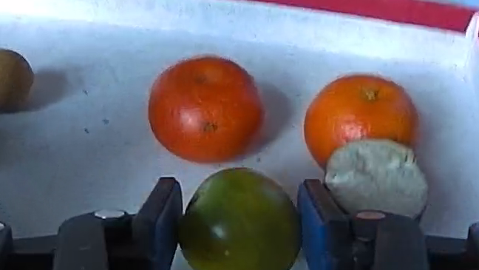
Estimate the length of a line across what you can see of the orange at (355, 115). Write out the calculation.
Actual span: about 4.0 cm
Opposite edges: (304, 128), (412, 103)
Apparent span = sqrt((412 - 304)^2 + (128 - 103)^2) = 111 px
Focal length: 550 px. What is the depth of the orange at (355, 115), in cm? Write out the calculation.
Depth = focal length * actual span / apparent span = 550 * 4.0 / 111 = 19.8 cm
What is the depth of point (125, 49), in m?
0.27
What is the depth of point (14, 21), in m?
0.29
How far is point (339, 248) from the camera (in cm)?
9.6
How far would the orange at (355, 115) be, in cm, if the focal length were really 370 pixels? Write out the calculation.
Depth = focal length * actual span / apparent span = 370 * 4.0 / 111 = 13.3 cm
